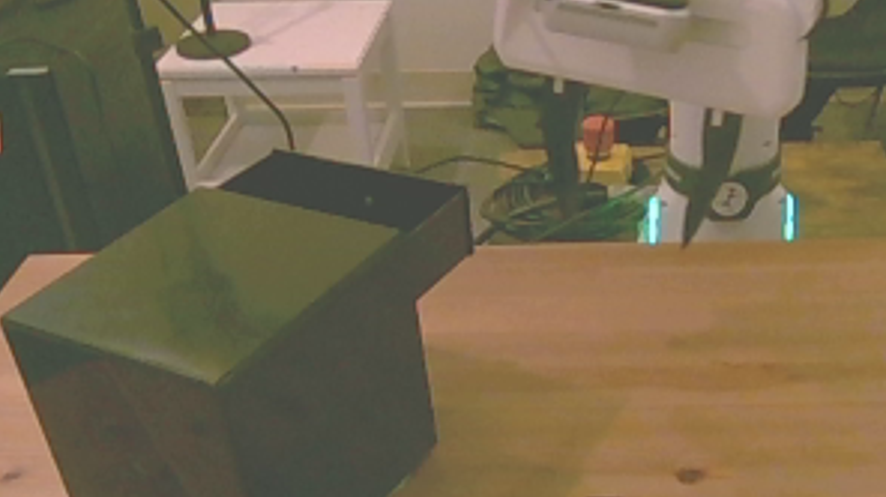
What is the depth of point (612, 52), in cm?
72.5
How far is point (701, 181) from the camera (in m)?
0.74
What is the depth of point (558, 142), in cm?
77.5
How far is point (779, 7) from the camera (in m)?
0.67
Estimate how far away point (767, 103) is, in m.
0.69
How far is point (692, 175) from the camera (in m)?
0.74
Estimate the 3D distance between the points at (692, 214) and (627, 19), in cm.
12.8
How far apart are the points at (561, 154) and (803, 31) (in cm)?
18.0
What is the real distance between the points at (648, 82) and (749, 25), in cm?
7.4
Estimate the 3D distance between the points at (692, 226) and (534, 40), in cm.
15.6
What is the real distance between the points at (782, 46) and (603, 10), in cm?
11.6
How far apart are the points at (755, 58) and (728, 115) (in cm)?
4.2
